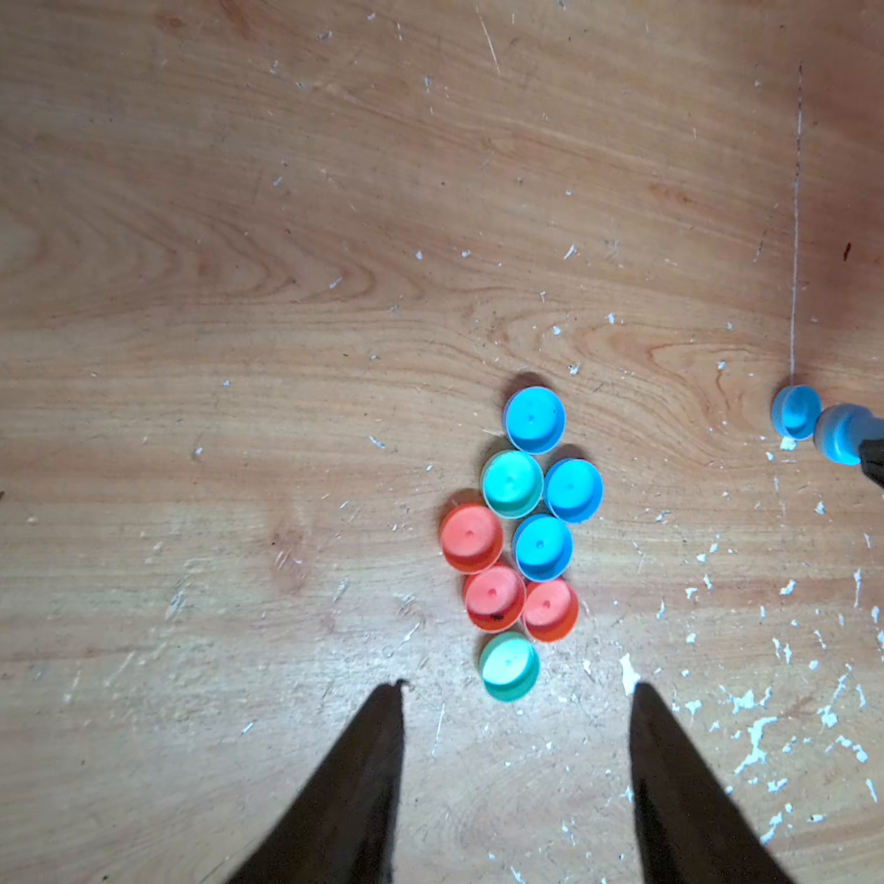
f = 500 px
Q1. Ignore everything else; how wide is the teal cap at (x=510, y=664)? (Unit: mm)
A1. 26

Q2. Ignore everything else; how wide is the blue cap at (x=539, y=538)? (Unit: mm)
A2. 26

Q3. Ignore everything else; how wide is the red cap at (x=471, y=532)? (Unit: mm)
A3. 26

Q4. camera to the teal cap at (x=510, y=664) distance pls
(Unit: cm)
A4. 21.7

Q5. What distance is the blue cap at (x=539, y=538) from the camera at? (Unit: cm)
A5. 21.7

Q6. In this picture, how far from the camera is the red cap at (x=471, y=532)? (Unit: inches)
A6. 8.1

